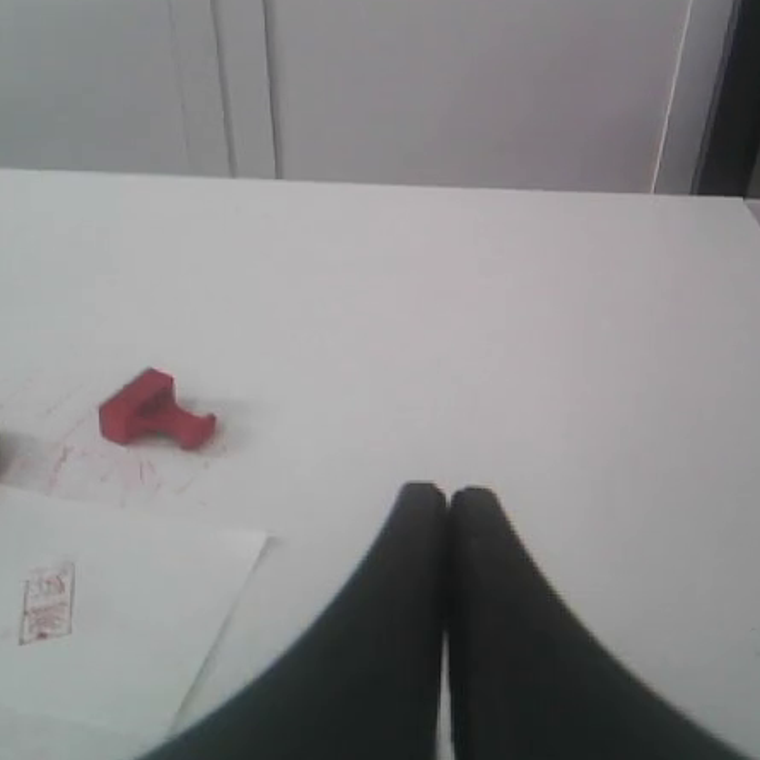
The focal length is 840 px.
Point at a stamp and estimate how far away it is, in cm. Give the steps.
Location: (154, 414)
Edges: (156, 437), (161, 371)
Span in pixels = √((161 - 156)² + (437 - 371)²) = 66 px
Physical span ≈ 3.7 cm
Depth = focal length × physical span / span in pixels = 840 × 3.7 / 66 = 47.1 cm
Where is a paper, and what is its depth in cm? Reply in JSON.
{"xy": [93, 613], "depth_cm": 37.2}
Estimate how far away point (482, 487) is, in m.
0.101
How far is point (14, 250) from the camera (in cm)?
65.2
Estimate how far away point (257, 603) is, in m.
0.376
